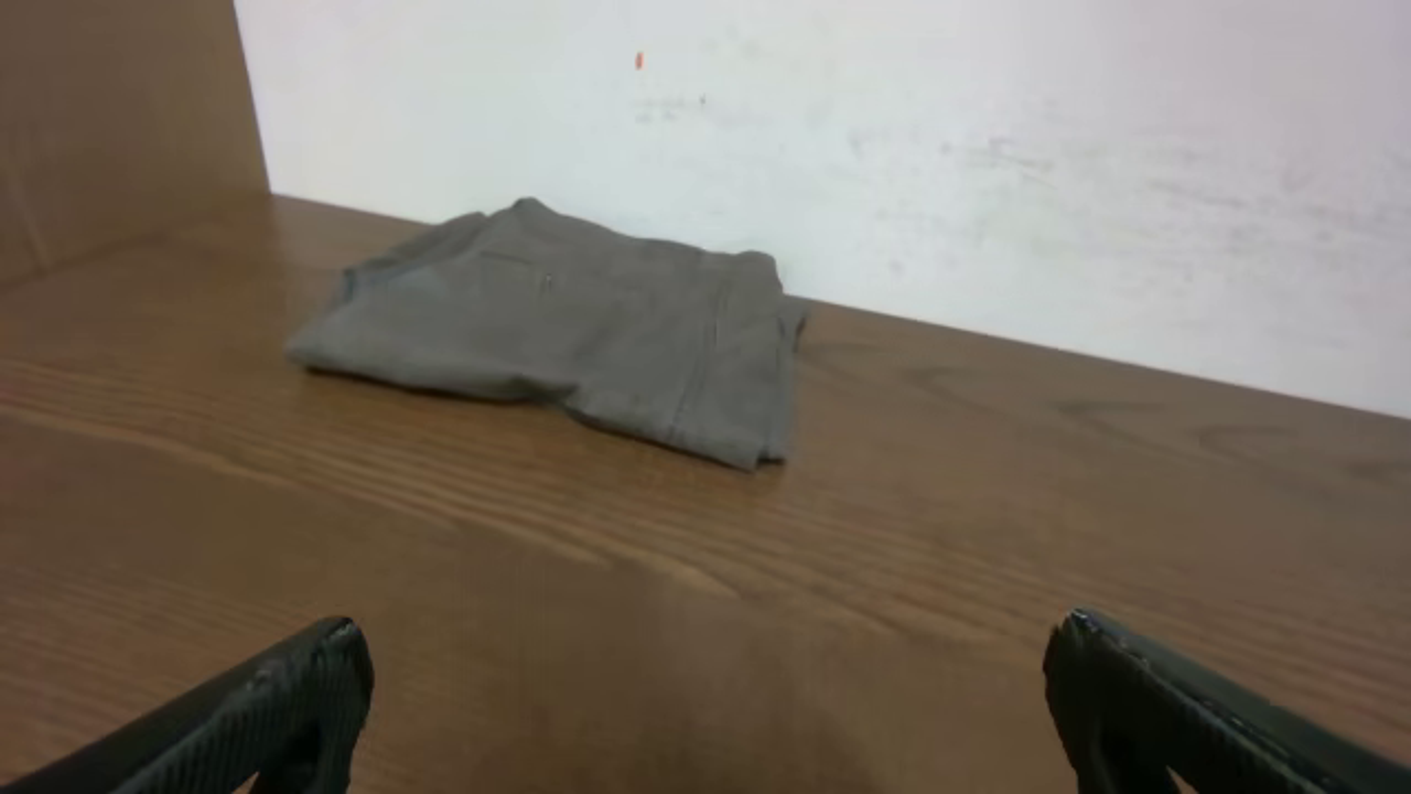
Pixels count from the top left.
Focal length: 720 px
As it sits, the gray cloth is 4 cm tall.
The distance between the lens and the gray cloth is 46 cm.
